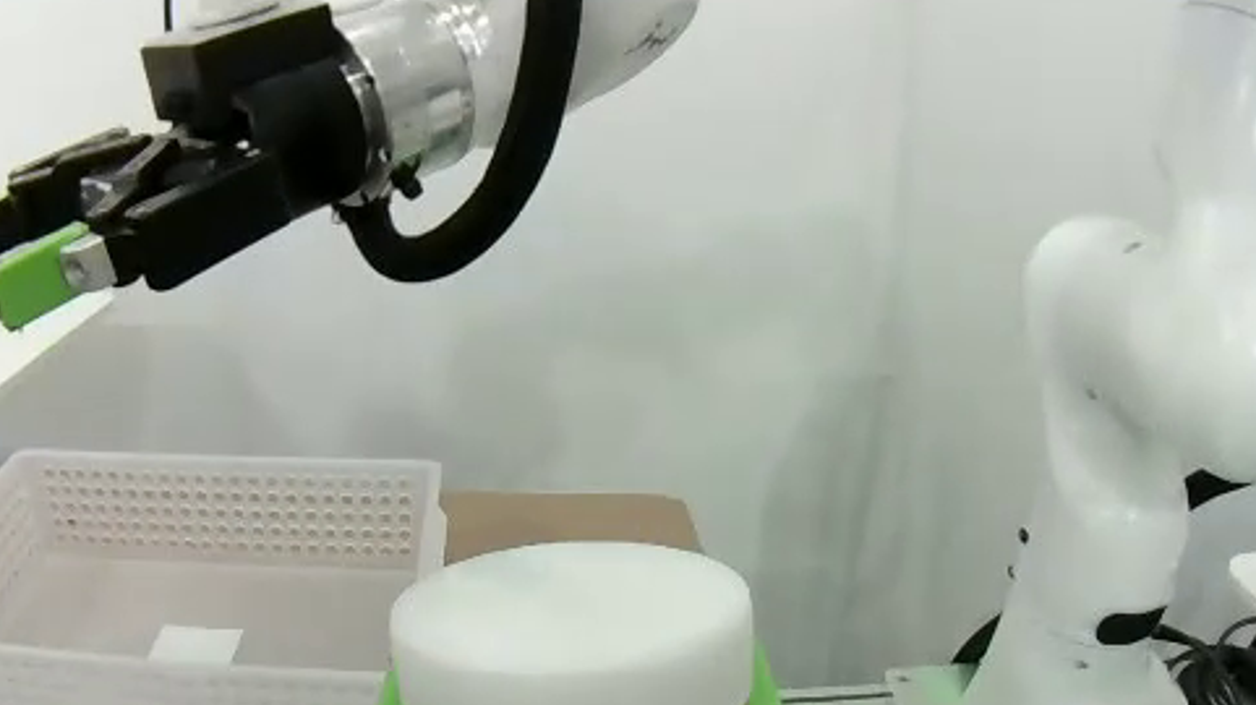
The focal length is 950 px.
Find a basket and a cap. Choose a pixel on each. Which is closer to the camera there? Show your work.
Basket: at (171, 609), depth ≈ 54.8 cm
Cap: at (567, 654), depth ≈ 10.9 cm
Comparison: 10.9 < 54.8
Answer: cap
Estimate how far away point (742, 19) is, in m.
1.25
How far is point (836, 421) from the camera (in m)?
1.48
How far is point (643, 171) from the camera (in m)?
1.33
